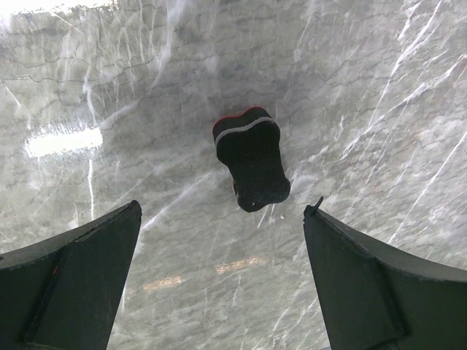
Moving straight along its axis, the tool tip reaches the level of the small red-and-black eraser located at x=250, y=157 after 3.9 cm.
